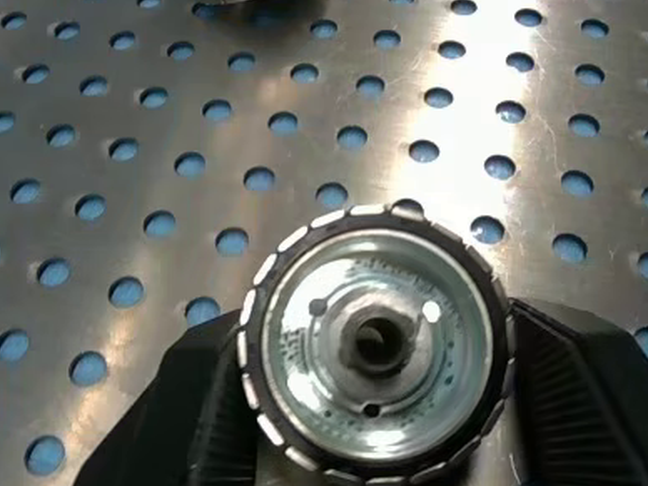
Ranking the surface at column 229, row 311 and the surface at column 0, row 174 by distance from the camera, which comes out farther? the surface at column 0, row 174
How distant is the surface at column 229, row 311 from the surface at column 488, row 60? 8.7 cm
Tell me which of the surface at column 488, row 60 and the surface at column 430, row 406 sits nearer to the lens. the surface at column 430, row 406
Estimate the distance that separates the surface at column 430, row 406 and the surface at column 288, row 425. 2.0 cm
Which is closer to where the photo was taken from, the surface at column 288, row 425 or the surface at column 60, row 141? the surface at column 288, row 425
